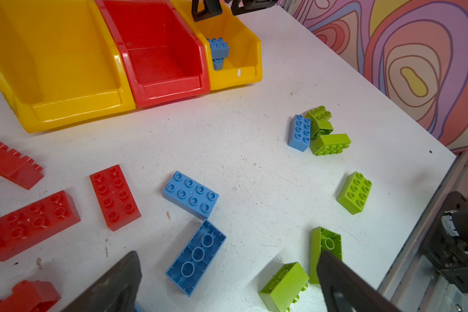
Query: Cropping steadily from the left border, which object starts losing pixels first: the blue lego brick at (186,272) or the red lego at (15,232)?
(a) the blue lego brick
(b) the red lego
Result: b
Query: Turn this picture upside down. Is the red lego at (15,232) then on the right or left of the blue lego brick at (186,272)?
(a) left
(b) right
Result: b
Query: Suppose the yellow bin at (55,67) gets flicked horizontally so it crosses the whole picture before leaving. Does it go right or left?
(a) right
(b) left
Result: a
